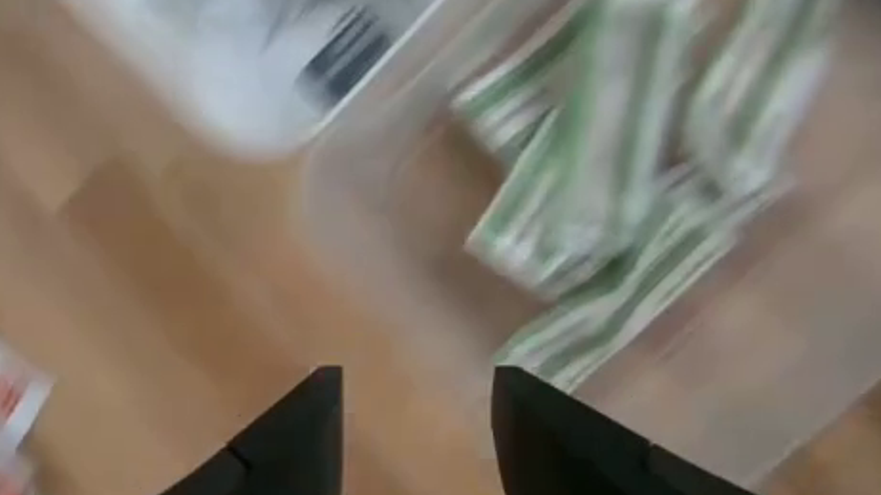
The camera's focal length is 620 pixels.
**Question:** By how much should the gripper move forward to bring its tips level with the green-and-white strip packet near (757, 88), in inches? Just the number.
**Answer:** 4.6

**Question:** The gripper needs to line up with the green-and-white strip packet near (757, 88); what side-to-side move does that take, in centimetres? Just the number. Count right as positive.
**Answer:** 11.8

